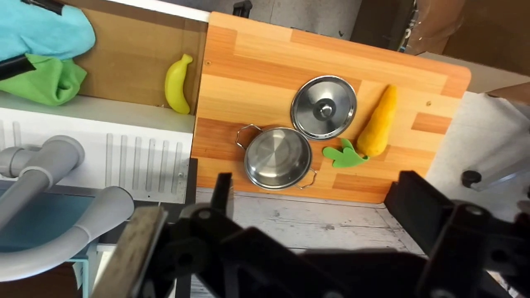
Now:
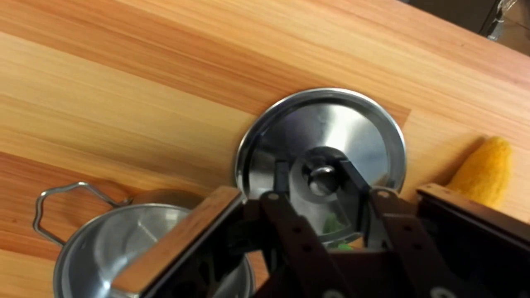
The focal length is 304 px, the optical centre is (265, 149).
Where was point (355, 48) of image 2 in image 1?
[338, 60]
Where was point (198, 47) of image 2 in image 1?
[281, 69]
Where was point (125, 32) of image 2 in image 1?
[256, 68]
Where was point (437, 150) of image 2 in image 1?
[373, 93]
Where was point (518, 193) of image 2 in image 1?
[407, 106]
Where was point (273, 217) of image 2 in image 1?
on the gripper
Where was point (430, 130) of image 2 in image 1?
[369, 86]
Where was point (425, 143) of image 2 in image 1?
[368, 91]
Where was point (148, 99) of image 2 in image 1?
[265, 91]
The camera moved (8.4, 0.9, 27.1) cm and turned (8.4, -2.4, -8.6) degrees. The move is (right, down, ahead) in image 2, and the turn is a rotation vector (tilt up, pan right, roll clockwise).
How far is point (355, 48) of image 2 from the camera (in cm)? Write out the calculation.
In image 1: (338, 60)
Lens distortion: small
Without the rotation = (338, 60) rotated by (-8.4, 2.4, 8.6) degrees = (358, 118)
Parallax in y = 118 − 48 = 70 px
Pixels from centre = 118 − 149 = -31 px
Depth = (focal length × move down − pixels from centre × move ahead) / parallax = (304 × 0.9 − (-31) × 27.1) / 70 = (273.6 − (-840.1)) / 70 = 1113.7 / 70 = 15.9 cm
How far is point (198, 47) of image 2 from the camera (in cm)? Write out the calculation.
In image 1: (281, 69)
Lens distortion: small
Without the rotation = (281, 69) rotated by (-8.4, 2.4, 8.6) degrees = (301, 119)
Parallax in x = 301 − 198 = 103 px
Pixels from centre = 301 − 265 = 36 px
Depth = (focal length × move right − pixels from centre × move ahead) / parallax = (304 × 8.4 − 36 × 27.1) / 103 = (2553.6 − 975.6) / 103 = 1578 / 103 = 15.3 cm
